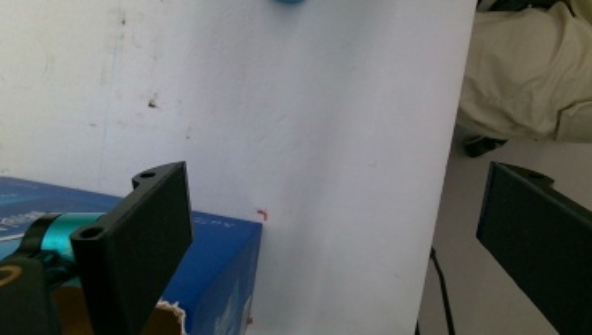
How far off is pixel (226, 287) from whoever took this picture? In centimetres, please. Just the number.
19.7
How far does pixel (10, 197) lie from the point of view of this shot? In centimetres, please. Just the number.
25.1
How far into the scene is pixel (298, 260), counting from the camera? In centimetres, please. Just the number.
30.2
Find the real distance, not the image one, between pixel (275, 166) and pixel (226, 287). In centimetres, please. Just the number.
12.6
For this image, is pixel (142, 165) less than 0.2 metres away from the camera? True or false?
false
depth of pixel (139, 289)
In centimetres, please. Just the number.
7.7
